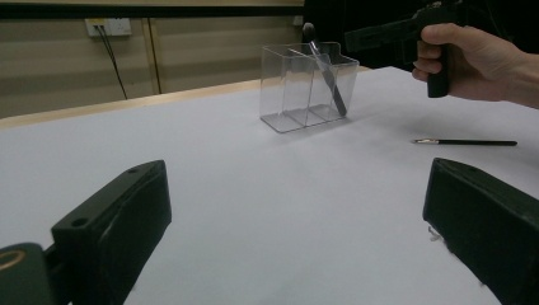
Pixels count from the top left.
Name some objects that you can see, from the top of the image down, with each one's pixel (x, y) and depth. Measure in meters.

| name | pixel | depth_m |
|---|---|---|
| white wall socket | [112, 26] | 1.195 |
| black makeup brush | [308, 29] | 0.379 |
| clear plastic organizer | [300, 88] | 0.344 |

